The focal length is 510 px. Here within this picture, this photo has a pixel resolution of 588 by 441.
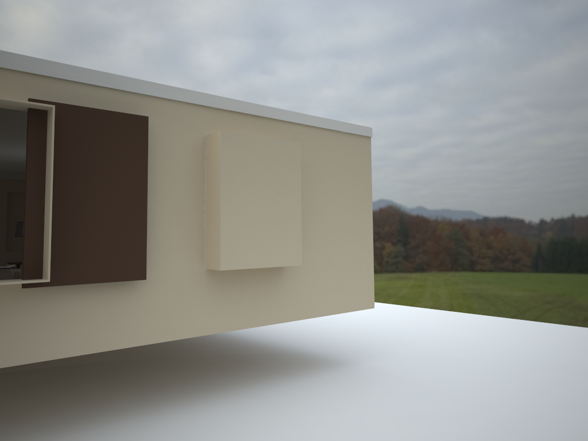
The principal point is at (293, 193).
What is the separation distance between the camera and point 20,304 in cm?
396

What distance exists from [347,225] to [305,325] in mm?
3655

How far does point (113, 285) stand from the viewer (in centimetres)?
445

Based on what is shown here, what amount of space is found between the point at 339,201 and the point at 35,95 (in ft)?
11.9

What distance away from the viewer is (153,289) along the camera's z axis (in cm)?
469

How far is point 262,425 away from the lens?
14.9 ft

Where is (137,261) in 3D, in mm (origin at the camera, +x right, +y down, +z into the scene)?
(-1377, 601, 4474)

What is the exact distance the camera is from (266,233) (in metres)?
5.25

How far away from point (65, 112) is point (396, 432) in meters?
3.87

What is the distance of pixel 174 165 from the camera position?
4919mm

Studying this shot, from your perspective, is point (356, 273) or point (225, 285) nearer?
point (225, 285)

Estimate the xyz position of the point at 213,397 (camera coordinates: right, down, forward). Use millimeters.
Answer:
(-845, 2150, 5364)

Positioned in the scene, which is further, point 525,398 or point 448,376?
point 448,376

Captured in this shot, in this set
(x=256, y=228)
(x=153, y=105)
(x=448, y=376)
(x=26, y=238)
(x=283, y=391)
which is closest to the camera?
(x=26, y=238)

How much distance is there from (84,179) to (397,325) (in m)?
6.83

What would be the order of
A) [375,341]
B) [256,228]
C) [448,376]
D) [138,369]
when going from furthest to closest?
1. [375,341]
2. [138,369]
3. [448,376]
4. [256,228]

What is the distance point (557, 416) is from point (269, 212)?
333cm

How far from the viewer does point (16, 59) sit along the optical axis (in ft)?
13.3

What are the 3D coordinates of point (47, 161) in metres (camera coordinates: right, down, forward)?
(-1.94, -0.25, 4.00)

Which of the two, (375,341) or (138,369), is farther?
(375,341)

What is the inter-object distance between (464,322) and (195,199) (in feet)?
21.8

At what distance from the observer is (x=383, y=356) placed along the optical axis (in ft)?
23.1

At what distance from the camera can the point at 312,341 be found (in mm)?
8097
